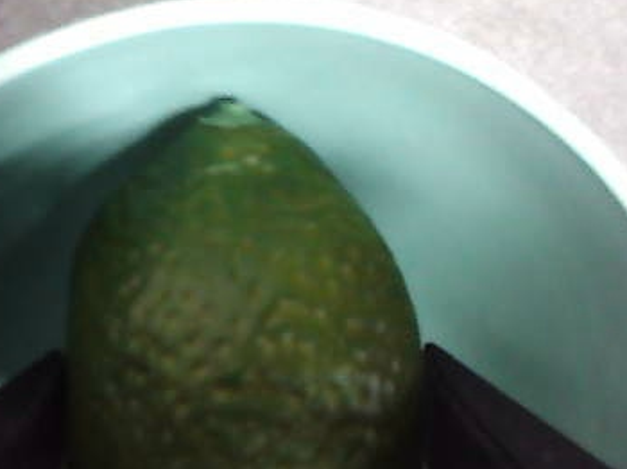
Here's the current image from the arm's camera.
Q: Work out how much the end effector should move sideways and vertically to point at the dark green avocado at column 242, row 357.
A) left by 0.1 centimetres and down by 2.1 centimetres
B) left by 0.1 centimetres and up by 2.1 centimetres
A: B) left by 0.1 centimetres and up by 2.1 centimetres
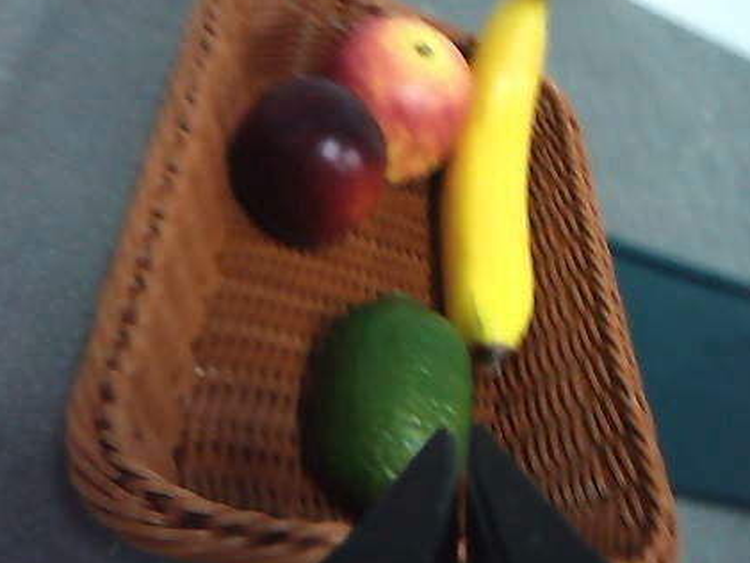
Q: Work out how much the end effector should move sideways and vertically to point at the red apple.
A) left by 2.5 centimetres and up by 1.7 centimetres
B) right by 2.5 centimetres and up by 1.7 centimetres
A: A) left by 2.5 centimetres and up by 1.7 centimetres
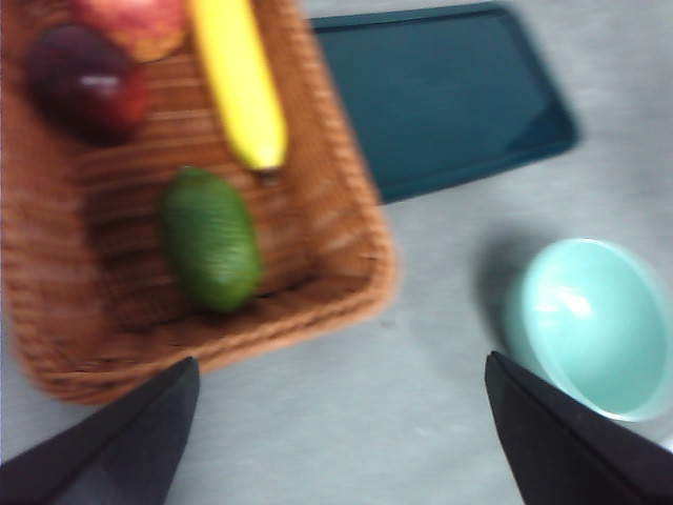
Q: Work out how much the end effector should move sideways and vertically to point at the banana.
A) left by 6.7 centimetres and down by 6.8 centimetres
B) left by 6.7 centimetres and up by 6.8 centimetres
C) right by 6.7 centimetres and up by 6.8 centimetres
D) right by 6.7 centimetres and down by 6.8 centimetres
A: B) left by 6.7 centimetres and up by 6.8 centimetres
